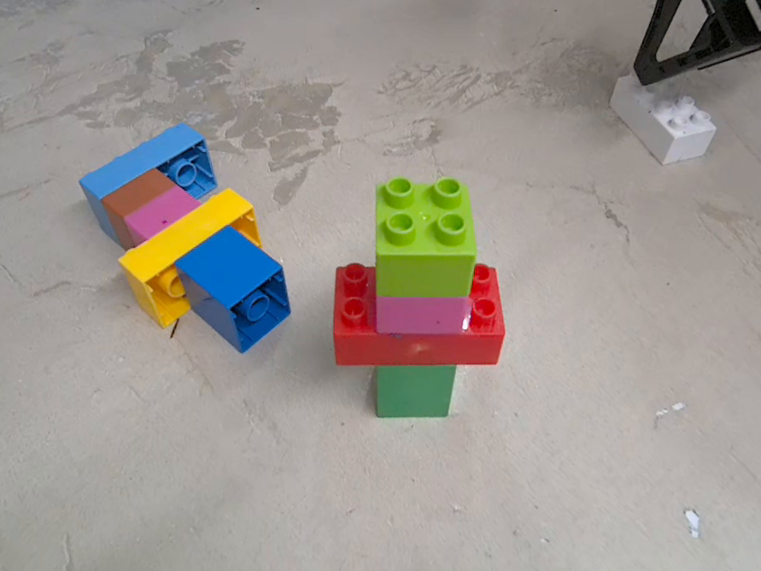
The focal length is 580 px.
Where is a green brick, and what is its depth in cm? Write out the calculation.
Location: (415, 391)
Endpoints: (376, 391), (453, 391)
Size in the image = 453 - 376 = 77 px
Physical size ≈ 3.2 cm
Distance from the camera = focal length × physical size / size in the image = 580 × 3.2 / 77 = 24.1 cm
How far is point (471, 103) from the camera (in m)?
0.377
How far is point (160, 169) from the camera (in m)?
0.297
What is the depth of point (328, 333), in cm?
27.2
